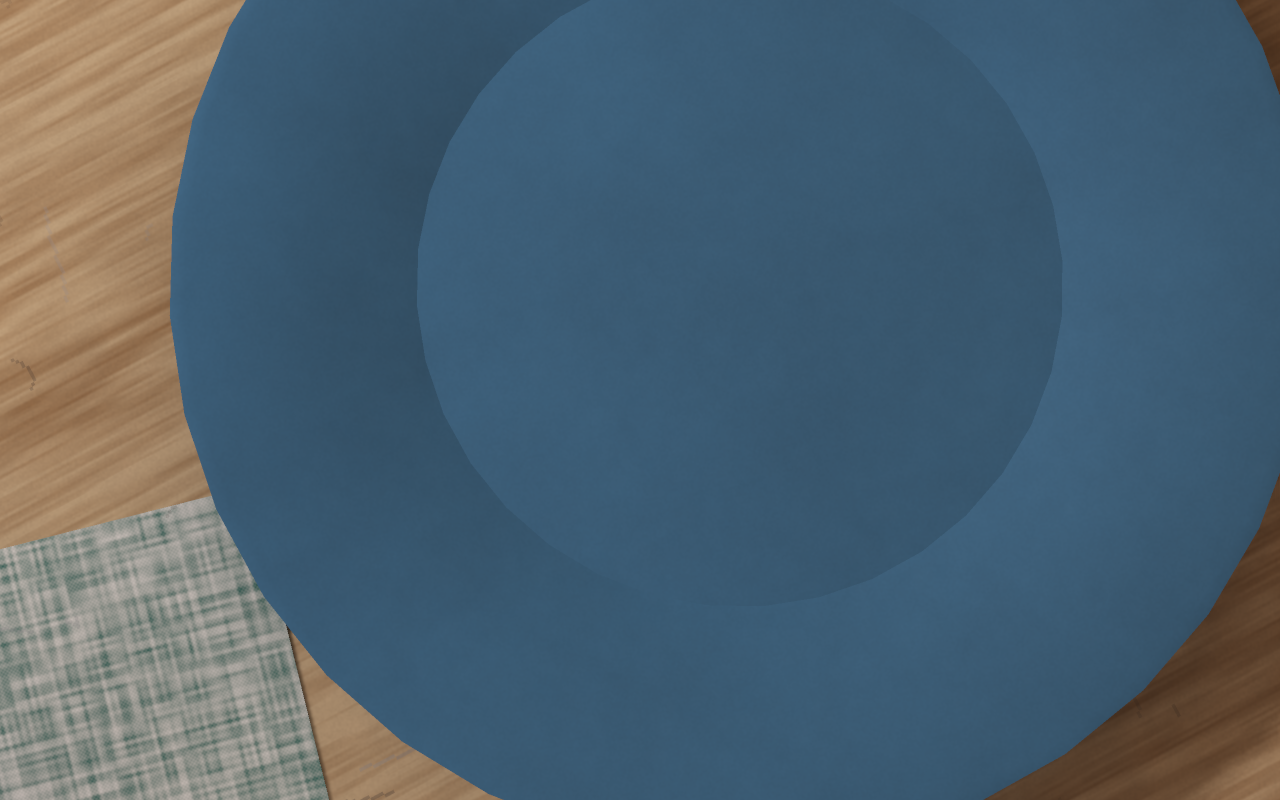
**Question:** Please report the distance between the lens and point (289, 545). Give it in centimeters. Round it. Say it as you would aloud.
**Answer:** seventy-two centimetres

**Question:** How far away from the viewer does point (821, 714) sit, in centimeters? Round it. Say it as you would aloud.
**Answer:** seventy-two centimetres

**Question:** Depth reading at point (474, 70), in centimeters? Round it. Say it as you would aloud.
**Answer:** seventy-four centimetres

